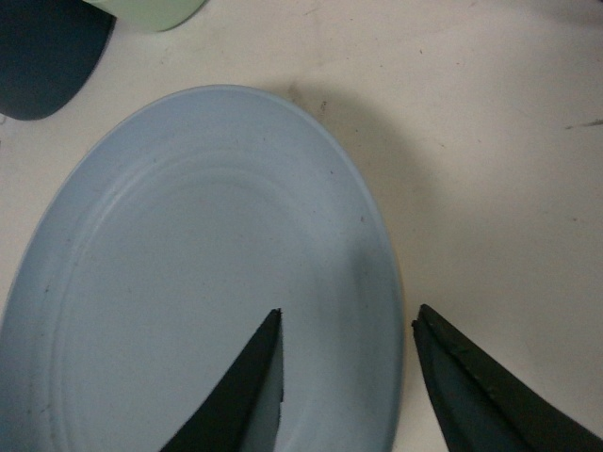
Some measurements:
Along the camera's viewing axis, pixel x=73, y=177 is 21.9 cm out.
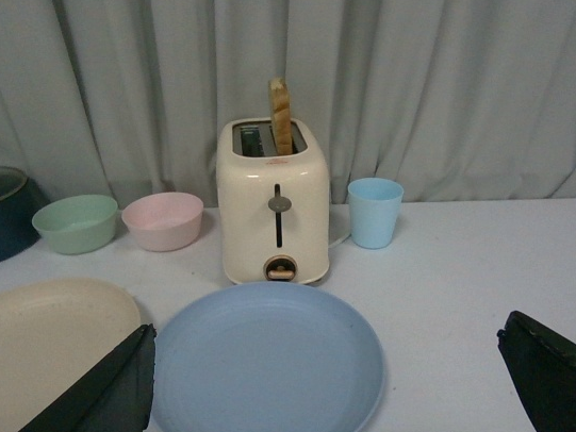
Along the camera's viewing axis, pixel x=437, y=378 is 40.9 cm out.
